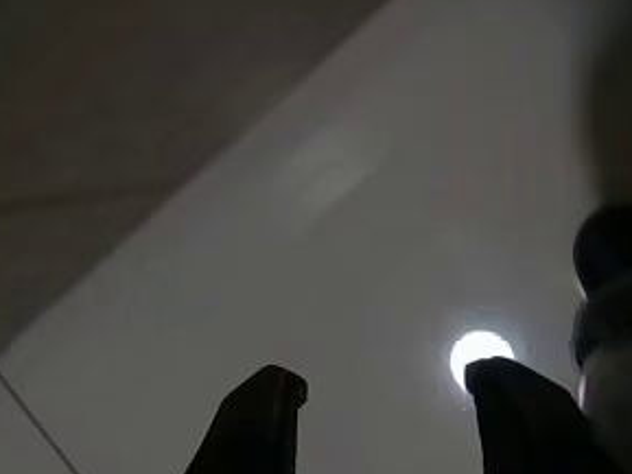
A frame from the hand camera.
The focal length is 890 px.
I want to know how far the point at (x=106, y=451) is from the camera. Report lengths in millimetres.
Its depth is about 742 mm.
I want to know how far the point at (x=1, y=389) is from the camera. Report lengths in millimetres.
Its depth is about 758 mm.
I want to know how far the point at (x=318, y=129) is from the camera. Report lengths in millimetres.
Its depth is about 656 mm.
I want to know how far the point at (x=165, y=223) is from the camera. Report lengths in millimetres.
Its depth is about 695 mm.
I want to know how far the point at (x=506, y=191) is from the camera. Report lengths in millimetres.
Its depth is about 636 mm.
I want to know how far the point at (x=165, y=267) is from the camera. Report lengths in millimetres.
Its depth is about 700 mm.
